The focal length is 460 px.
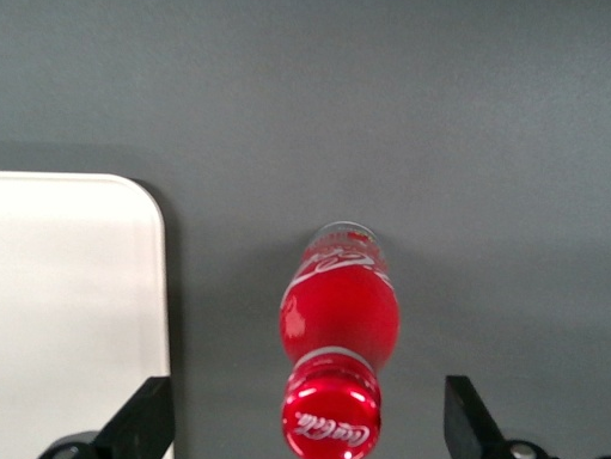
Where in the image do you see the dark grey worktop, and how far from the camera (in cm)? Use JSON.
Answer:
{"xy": [483, 96], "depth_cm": 27.3}

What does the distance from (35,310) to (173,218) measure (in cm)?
11.5

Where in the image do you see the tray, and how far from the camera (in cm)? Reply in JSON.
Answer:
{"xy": [54, 299], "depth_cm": 31.4}

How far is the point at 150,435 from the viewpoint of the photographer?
126 millimetres

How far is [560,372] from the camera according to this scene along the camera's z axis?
0.299 metres

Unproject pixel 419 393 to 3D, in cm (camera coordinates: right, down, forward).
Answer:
(7.7, 11.1, 30.8)

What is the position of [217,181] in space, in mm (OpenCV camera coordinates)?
(-55, -31, 294)

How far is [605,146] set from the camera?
0.272m

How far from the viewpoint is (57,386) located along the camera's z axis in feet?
1.073

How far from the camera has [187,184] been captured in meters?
0.296

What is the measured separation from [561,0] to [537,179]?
0.348 feet

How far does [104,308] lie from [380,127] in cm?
21.6

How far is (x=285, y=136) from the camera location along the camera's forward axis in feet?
0.938

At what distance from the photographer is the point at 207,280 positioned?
30.6cm

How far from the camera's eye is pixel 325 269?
0.646 ft

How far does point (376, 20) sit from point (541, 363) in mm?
246

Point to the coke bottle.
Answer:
[338,347]
